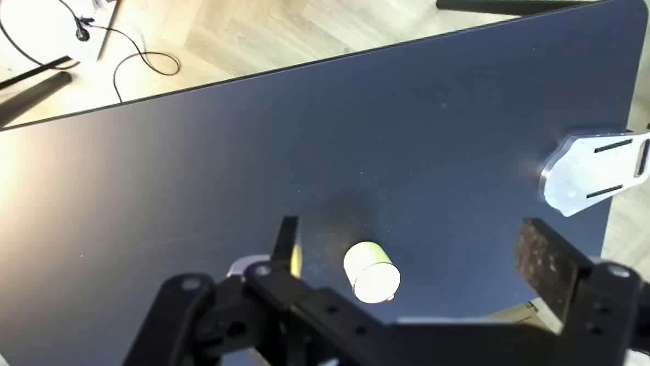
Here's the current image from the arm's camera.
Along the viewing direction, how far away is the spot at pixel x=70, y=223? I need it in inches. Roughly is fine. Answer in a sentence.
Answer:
From where the picture was taken, the spot at pixel x=70, y=223 is about 26 in away.
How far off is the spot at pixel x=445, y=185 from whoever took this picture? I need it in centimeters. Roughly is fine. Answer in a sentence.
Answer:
The spot at pixel x=445, y=185 sits 81 cm from the camera.
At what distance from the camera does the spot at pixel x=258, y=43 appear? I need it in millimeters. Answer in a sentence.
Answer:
Along the camera's viewing axis, the spot at pixel x=258, y=43 is 1497 mm out.
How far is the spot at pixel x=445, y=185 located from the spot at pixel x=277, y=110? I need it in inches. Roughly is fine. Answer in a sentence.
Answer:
distance from the spot at pixel x=445, y=185 to the spot at pixel x=277, y=110 is roughly 15 in
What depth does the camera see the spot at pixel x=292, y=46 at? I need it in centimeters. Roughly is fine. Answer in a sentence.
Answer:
The depth of the spot at pixel x=292, y=46 is 153 cm.
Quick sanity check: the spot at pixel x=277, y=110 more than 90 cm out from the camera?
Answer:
No
